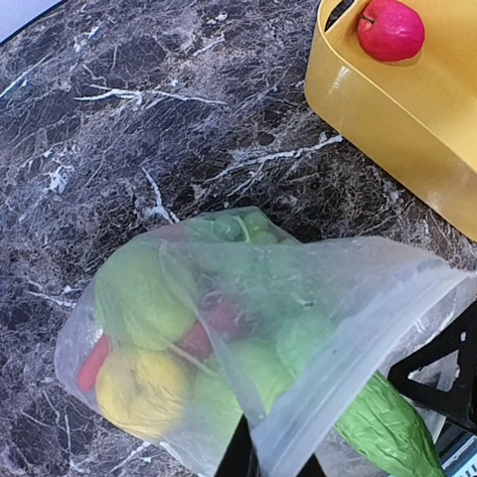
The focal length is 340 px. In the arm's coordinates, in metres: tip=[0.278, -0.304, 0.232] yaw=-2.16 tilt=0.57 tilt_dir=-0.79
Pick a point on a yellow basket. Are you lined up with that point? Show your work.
Yellow basket: at (469, 124)
Going straight down, the gripper lands at: (238, 332)
Gap right in the picture ≈ 0.287 m
Gap up in the picture ≈ 0.228 m
Picture right, in the arm's axes = (cos(yaw), sin(yaw)) = (cos(-2.16), sin(-2.16)) = (-0.556, -0.831)
Picture up, in the arm's axes = (-sin(yaw), cos(yaw)) = (0.831, -0.556)
Move = gap right × picture right + gap up × picture up = 0.287 × (-0.556, -0.831) + 0.228 × (0.831, -0.556) = (0.030, -0.365) m
Goal = tip + move = (0.278, -0.304) + (0.030, -0.365) = (0.308, -0.669) m
Distance to move = √(0.030² + (-0.365)²) = 0.366 m
Lined up (within 0.02 m)? 0.366 ≥ 0.02, so no
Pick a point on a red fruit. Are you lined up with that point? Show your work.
Red fruit: at (392, 34)
Going straight down, the gripper lands at: (238, 332)
Gap right in the picture ≈ 0.161 m
Gap up in the picture ≈ 0.299 m
Picture right, in the arm's axes = (cos(yaw), sin(yaw)) = (cos(-2.16), sin(-2.16)) = (-0.556, -0.831)
Picture up, in the arm's axes = (-sin(yaw), cos(yaw)) = (0.831, -0.556)
Move = gap right × picture right + gap up × picture up = 0.161 × (-0.556, -0.831) + 0.299 × (0.831, -0.556) = (0.159, -0.300) m
Goal = tip + move = (0.278, -0.304) + (0.159, -0.300) = (0.437, -0.604) m
Distance to move = √(0.159² + (-0.300)²) = 0.340 m
Lined up (within 0.02 m)? 0.340 ≥ 0.02, so no
